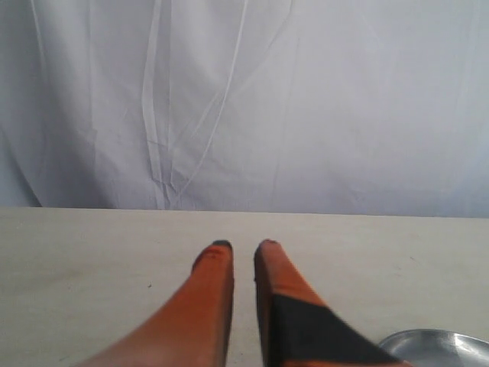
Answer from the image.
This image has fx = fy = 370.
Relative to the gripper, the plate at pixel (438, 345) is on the right.
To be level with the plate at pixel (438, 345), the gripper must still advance 0.170 m.
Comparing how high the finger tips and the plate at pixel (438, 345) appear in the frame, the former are higher.
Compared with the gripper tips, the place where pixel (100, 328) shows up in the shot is lower.
